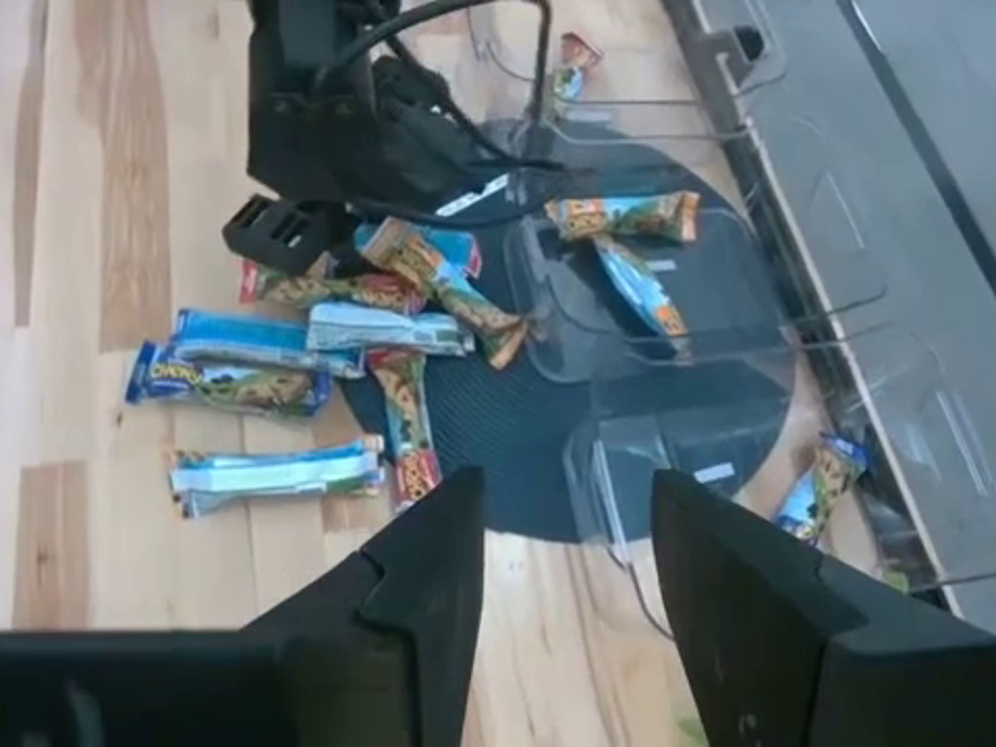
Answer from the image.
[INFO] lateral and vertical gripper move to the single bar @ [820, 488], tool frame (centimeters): right 21.9, then down 19.2
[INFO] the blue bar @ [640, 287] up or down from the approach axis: down
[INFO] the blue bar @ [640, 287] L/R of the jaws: right
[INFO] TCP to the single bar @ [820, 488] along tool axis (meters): 0.336
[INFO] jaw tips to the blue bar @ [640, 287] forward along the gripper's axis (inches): 16.4
